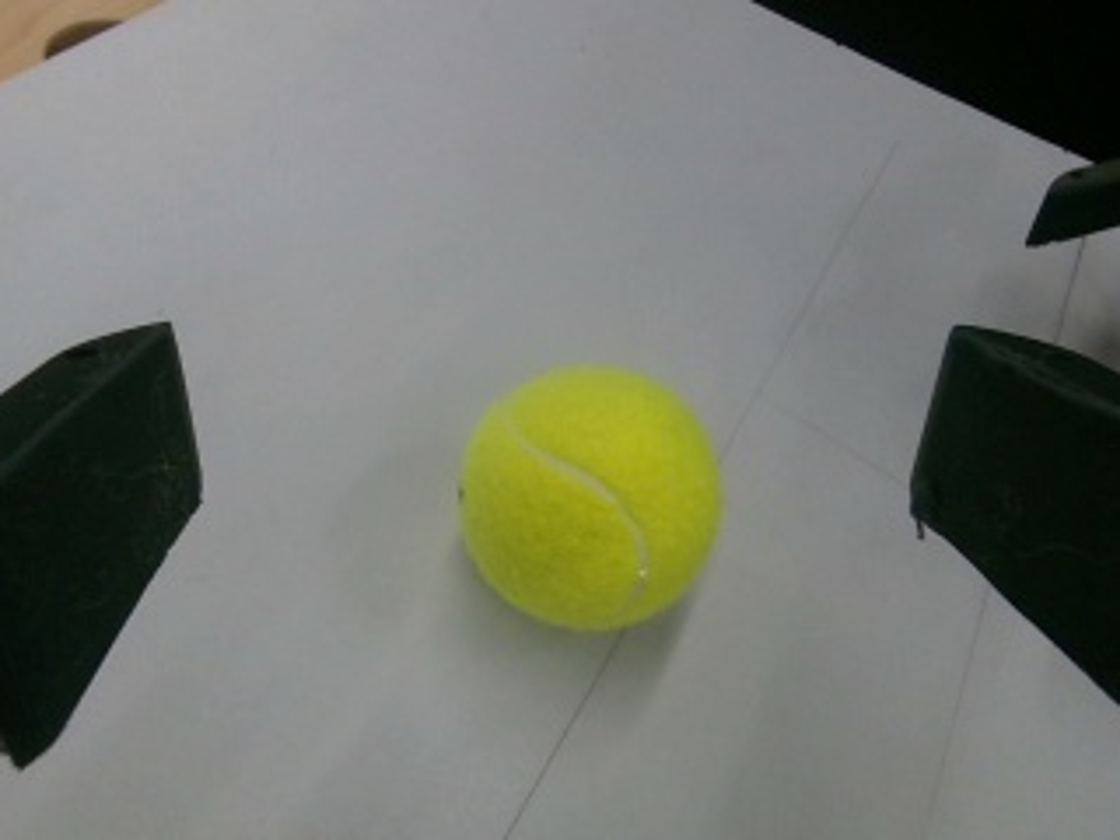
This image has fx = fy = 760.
**Question:** will need to grip the ball @ x=593, y=495, how wide is it
Tell me briefly.
**Answer:** Around 63mm, I'd say.

**Question:** Give the depth of the ball @ x=593, y=495 relative to the camera. Tell me briefly.
**Answer:** It's roughly 166mm from the lens.

